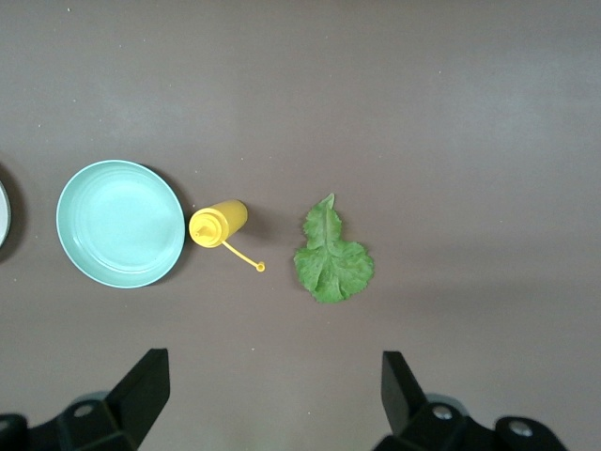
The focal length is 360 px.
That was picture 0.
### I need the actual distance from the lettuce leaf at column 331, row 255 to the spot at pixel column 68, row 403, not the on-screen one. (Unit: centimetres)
Roughly 53.3 cm

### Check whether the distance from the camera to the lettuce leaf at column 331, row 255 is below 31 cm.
No

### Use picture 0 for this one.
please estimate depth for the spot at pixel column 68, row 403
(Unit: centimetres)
Roughly 63.1 cm

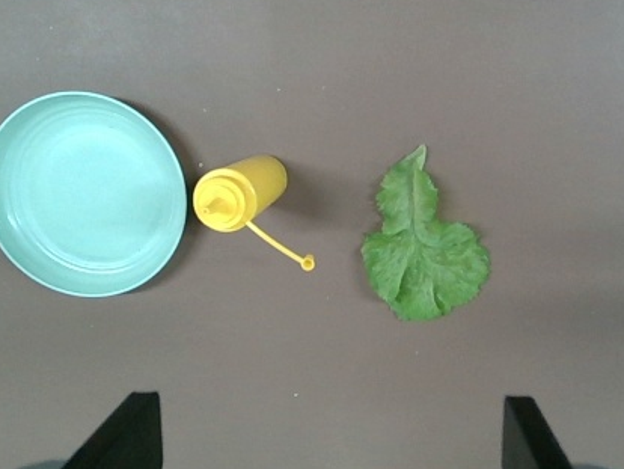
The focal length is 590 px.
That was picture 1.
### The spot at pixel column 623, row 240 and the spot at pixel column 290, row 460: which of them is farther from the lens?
The spot at pixel column 290, row 460

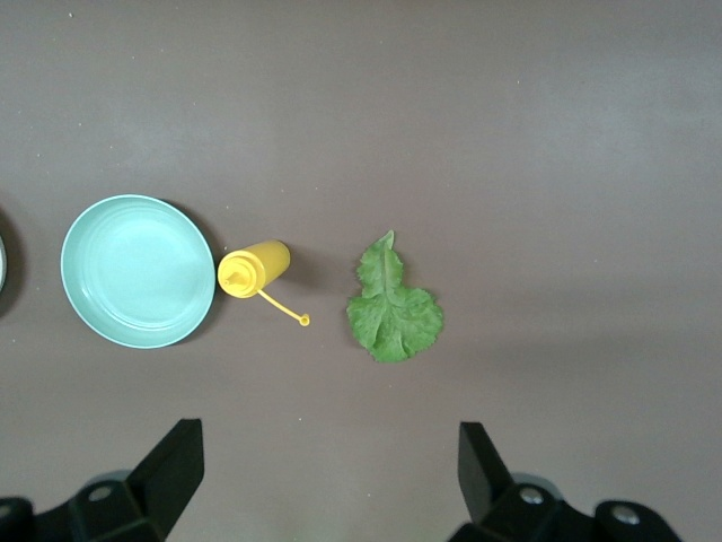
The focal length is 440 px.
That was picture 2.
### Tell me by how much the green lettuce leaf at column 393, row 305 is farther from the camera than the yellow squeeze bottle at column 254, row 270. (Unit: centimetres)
Roughly 13.9 cm

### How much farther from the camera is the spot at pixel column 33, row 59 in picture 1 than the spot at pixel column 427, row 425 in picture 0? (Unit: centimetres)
47.8 cm

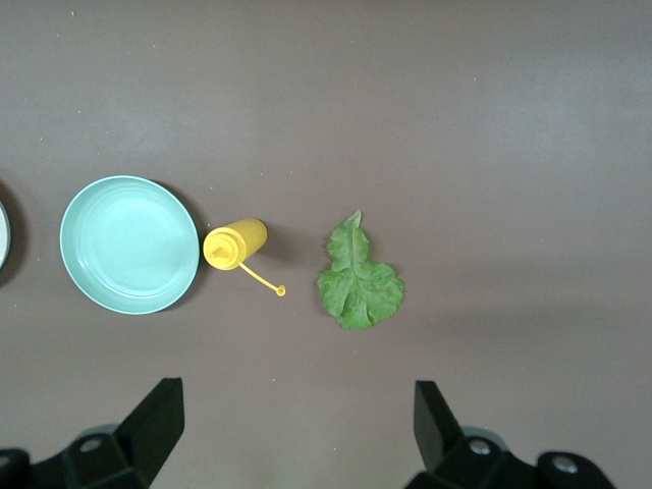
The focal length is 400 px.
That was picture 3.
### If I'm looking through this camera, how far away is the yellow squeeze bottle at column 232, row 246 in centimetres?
Roughly 41.9 cm

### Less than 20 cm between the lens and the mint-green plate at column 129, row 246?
No

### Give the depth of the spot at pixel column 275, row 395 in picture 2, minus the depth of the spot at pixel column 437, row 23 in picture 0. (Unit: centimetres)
8.9 cm

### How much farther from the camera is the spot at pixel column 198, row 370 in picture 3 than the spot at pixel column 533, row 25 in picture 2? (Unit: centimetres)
9.7 cm

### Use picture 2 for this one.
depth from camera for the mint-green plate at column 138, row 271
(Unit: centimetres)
Roughly 56.7 cm

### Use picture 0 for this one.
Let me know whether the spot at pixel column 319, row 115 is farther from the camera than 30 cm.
Yes

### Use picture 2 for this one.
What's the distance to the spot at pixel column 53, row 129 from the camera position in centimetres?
Roughly 54.5 cm

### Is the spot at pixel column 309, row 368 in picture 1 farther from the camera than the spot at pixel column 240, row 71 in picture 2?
Yes

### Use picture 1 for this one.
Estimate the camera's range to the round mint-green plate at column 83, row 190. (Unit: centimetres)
Roughly 59.4 cm

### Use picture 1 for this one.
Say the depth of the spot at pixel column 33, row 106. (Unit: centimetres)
Roughly 56.2 cm

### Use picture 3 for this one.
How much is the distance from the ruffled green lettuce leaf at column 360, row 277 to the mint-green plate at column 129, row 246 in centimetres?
Roughly 33.5 cm

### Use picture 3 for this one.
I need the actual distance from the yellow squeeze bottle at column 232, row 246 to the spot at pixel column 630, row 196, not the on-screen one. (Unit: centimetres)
Roughly 53.8 cm

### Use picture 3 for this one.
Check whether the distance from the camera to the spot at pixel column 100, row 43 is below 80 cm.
Yes

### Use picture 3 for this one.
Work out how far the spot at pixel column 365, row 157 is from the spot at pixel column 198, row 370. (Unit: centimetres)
Roughly 40.7 cm

